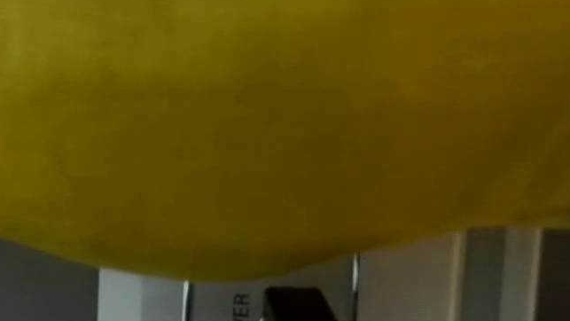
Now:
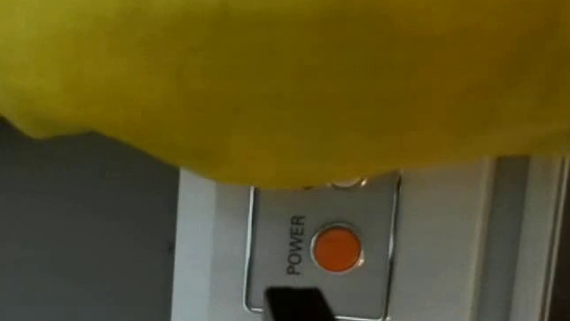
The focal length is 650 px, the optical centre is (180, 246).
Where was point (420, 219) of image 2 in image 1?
[384, 296]
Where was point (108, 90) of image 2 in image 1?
out of view
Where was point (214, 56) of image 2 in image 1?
[102, 135]
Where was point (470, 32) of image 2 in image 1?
[454, 107]
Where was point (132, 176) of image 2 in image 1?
hidden
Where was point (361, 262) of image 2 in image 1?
out of view
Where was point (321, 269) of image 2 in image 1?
out of view
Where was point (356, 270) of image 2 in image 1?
out of view
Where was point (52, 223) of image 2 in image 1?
out of view
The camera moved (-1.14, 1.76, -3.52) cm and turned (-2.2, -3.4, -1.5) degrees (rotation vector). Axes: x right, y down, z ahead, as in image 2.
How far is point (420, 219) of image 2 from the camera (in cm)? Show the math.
Match in image 1: (384, 296)
Lens distortion: small
With the camera's turn undone = (384, 296) rotated by (2.2, 3.4, 1.5) degrees = (426, 278)
Shift in y = 278 − 219 = 59 px
Pixels from centre = 278 − 246 = 32 px
Depth = (focal length × move down − pixels from centre × move ahead) / shift = (650 × 1.76 − 32 × (-3.52)) / 59 = (1144 − (-112.64)) / 59 = 1256.64 / 59 = 21.3 cm
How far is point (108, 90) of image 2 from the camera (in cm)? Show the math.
Match in image 1: out of view, so can't triangulate
Depth by eye ≈ 13.7 cm
